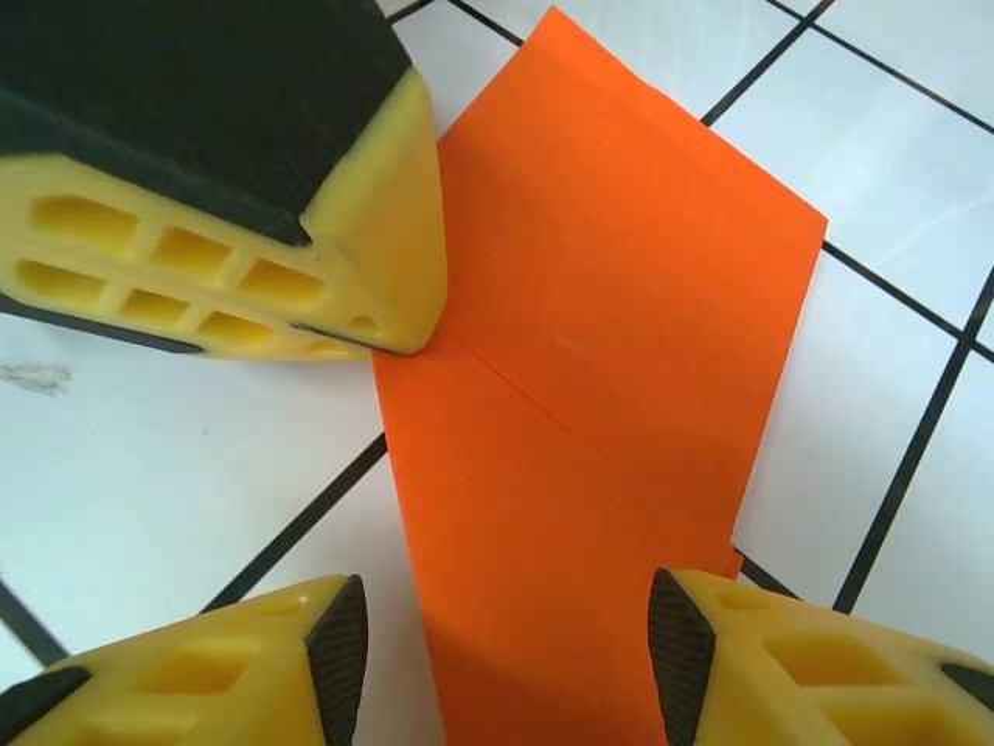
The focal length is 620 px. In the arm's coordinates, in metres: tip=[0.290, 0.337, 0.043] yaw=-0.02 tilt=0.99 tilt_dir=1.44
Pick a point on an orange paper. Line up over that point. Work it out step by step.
Orange paper: at (578, 415)
Spot straight below the gripper: (487, 632)
Offset right in the picture ~ 0.022 m
Offset up in the picture ~ 0.046 m
Picture right, in the arm's axes = (cos(yaw), sin(yaw)) = (cos(-0.02), sin(-0.02)) = (1.000, -0.020)
Picture up, in the arm's axes = (-sin(yaw), cos(yaw)) = (0.020, 1.000)
Move = offset right * picture right + offset up * picture up = 0.022 * (1.000, -0.020) + 0.046 * (0.020, 1.000) = (0.023, 0.046) m
New position = tip + move = (0.290, 0.337) + (0.023, 0.046) = (0.313, 0.383) m
Length of the move = sqrt(0.023**2 + 0.046**2) = 0.051 m
Lined up before moving (within 0.02 m)? 0.051 >= 0.02, so no
